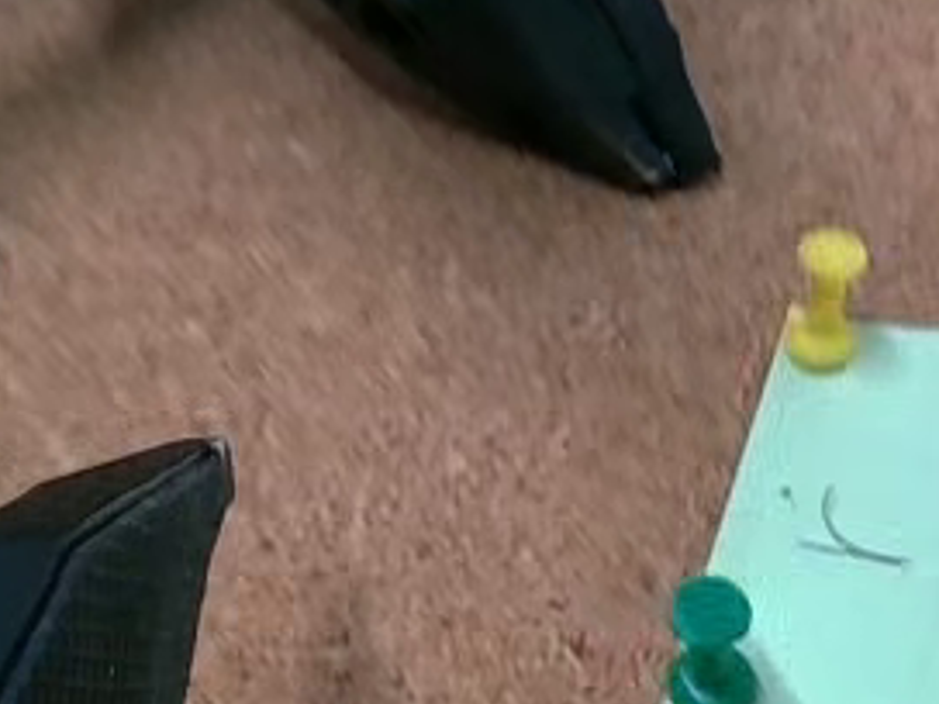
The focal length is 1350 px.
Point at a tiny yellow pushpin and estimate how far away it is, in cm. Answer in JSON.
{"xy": [819, 336], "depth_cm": 13.9}
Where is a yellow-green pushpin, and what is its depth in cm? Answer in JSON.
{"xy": [712, 681], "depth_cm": 11.7}
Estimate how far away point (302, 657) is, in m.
0.126
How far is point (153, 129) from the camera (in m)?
0.178
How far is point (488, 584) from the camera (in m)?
0.129
